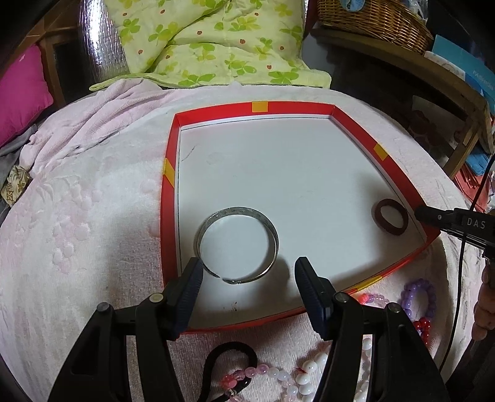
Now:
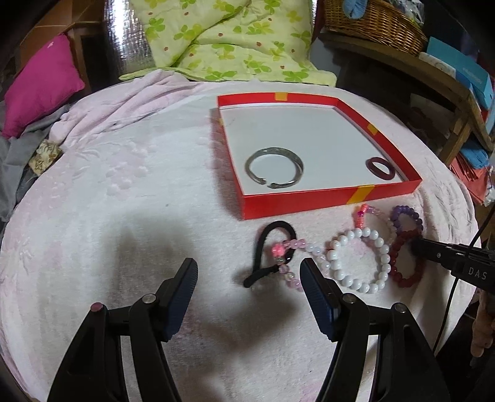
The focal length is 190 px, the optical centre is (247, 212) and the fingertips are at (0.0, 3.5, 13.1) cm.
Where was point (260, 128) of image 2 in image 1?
[225, 162]
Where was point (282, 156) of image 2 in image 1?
[251, 218]
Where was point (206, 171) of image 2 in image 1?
[148, 240]
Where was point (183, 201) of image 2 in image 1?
[121, 285]
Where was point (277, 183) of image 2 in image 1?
[234, 278]
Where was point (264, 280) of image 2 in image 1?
out of view
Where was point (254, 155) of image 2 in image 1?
[207, 222]
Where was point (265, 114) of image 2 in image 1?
[238, 135]
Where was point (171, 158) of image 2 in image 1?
[112, 214]
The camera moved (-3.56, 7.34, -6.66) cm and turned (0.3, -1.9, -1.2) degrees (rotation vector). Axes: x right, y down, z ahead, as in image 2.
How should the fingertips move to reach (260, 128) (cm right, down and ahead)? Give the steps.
Match in image 1: (225, 162)
Lens distortion: too large to triangulate
Depth by eye: about 26.8 cm
Right of the camera: about 2.0 cm
Down from the camera: about -12.7 cm
Offset = (right, down, depth) - fingertips = (2.0, -12.7, 26.8) - (0.0, 3.5, 13.1) = (2.0, -16.2, 13.7) cm
If I closed now, would that point be between the fingertips? no
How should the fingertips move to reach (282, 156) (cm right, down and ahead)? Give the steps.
Match in image 1: (251, 218)
Lens distortion: small
Without the rotation = (251, 218) rotated by (-0.3, 1.9, 1.2) degrees = (257, 219)
Disparity in y = 219 - 156 = 63 px
Pixels from centre = 219 - 212 = 7 px
Depth = (focal length * move down - pixels from centre * move ahead) / disparity = (190 * 7.34 - 7 * (-6.66)) / 63 = (1394.6 - (-46.62)) / 63 = 1441.22 / 63 = 22.9 cm
Right of the camera: about 4.4 cm
Down from the camera: about -7.0 cm
Offset = (right, down, depth) - fingertips = (4.4, -7.0, 22.9) - (0.0, 3.5, 13.1) = (4.4, -10.5, 9.8) cm
If I closed now, would that point be between the fingertips? no
